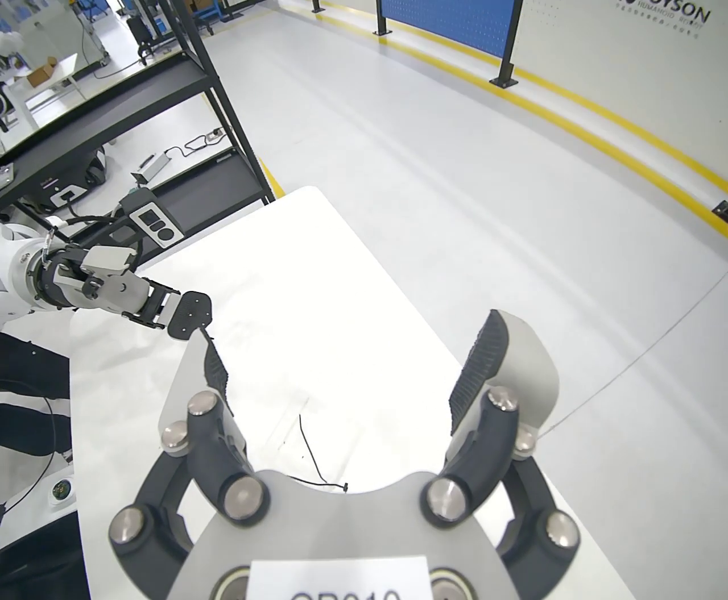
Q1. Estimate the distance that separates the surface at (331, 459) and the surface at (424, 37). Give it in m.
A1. 2.589 m.

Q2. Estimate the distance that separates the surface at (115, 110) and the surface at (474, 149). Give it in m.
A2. 1.402 m.

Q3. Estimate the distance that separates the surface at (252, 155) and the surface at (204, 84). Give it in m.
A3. 0.226 m.

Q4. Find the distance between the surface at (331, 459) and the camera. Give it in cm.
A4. 34.4 cm.

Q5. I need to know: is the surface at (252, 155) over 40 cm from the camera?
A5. Yes.

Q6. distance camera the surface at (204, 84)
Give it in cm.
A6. 63.5 cm.

